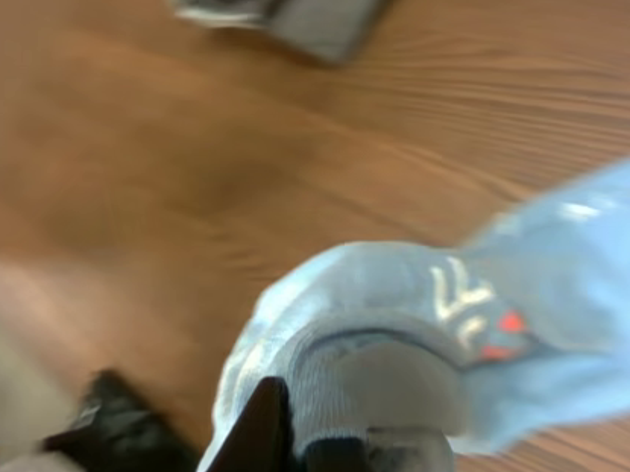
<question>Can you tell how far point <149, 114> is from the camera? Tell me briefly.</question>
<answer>The z-distance from the camera to point <149, 114> is 24.9 in.</answer>
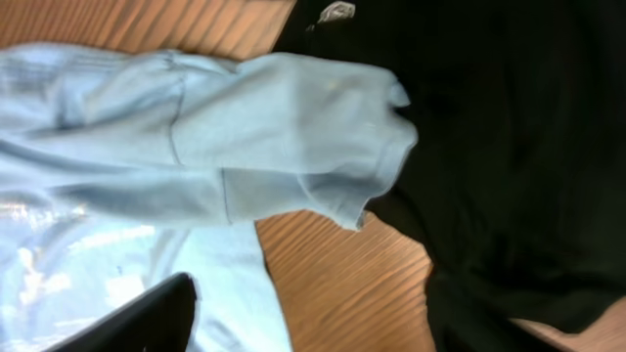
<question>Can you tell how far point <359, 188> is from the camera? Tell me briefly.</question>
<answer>The z-distance from the camera to point <359, 188> is 8.9 in.</answer>
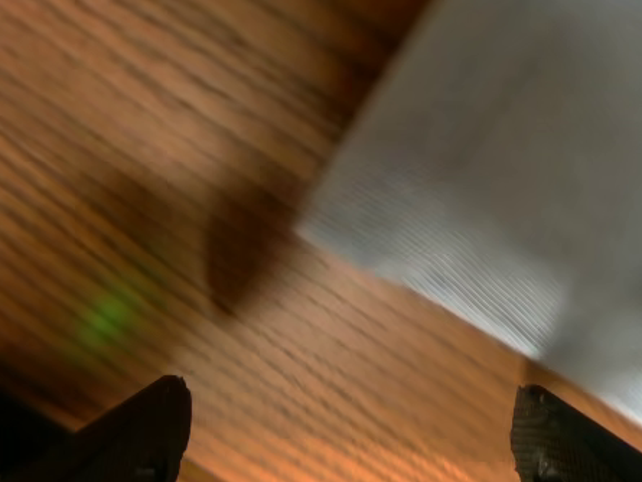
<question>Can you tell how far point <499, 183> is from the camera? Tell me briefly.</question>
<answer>The z-distance from the camera to point <499, 183> is 3.0 in.</answer>
